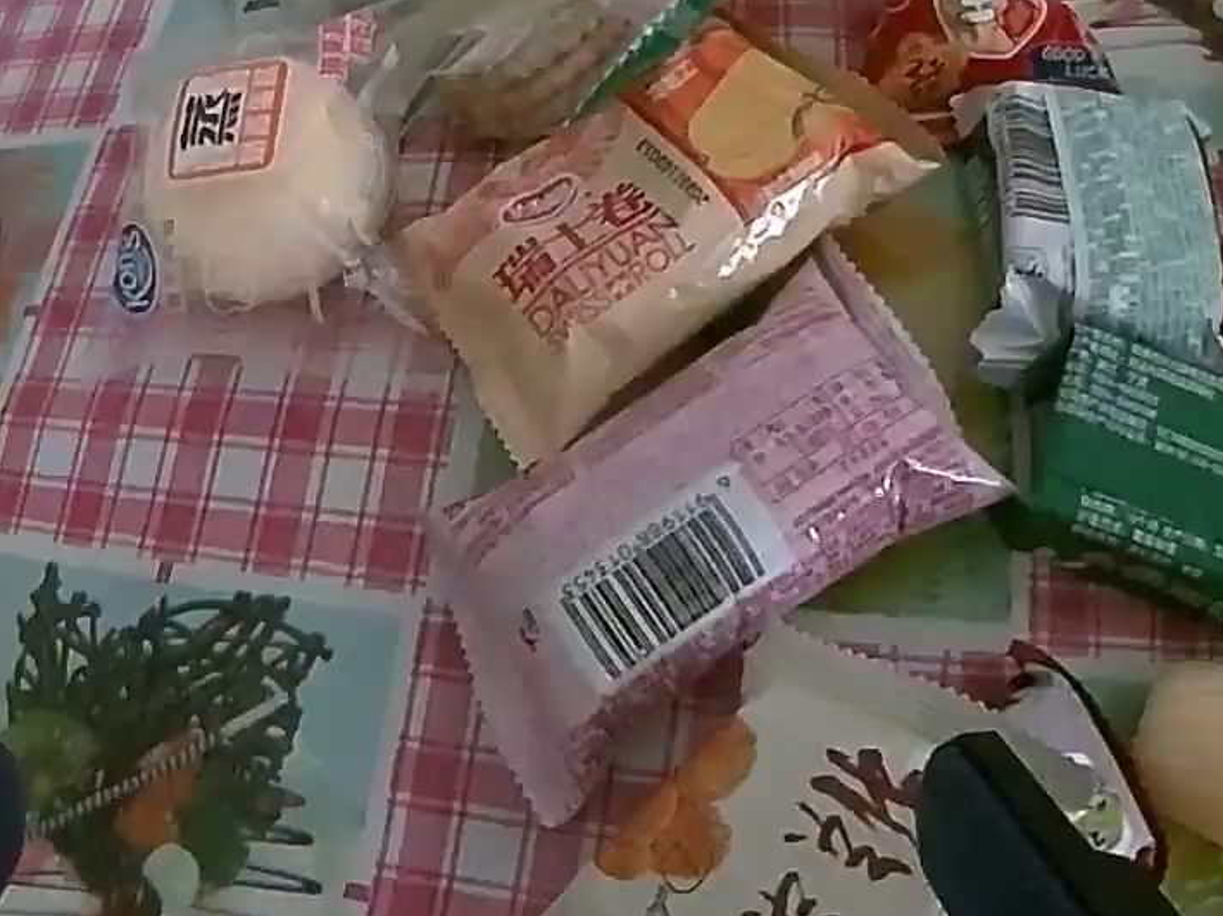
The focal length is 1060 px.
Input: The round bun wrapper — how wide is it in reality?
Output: I'd put it at 5.5 cm.
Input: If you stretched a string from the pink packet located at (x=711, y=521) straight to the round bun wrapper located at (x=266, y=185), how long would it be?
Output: Close to 11.3 cm.
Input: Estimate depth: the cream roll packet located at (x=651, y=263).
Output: Looks like 20.0 cm.
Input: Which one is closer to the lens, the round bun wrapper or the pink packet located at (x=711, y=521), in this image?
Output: The pink packet is closer.
